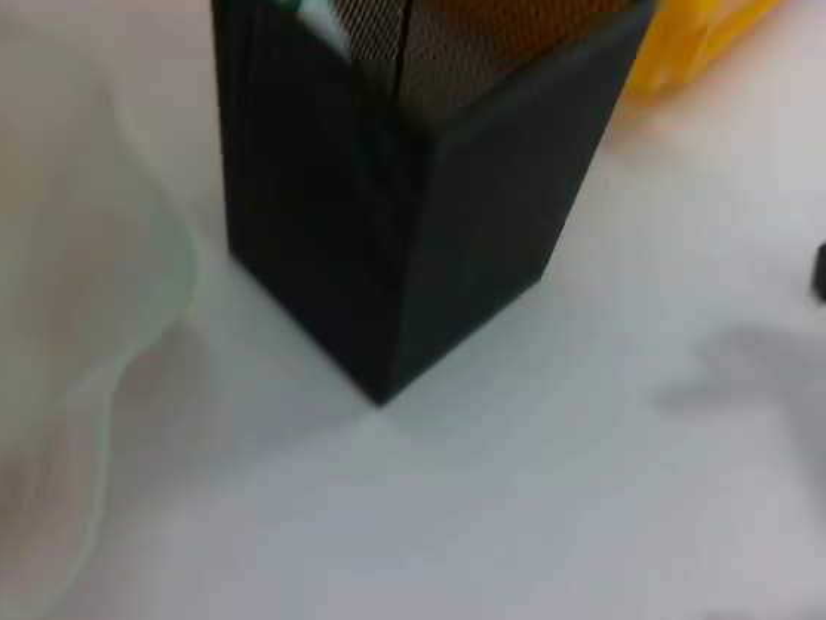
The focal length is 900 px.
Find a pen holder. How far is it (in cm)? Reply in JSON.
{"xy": [398, 186], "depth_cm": 18.4}
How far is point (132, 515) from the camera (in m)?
0.235
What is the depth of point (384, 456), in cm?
24.8
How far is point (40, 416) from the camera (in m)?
0.244
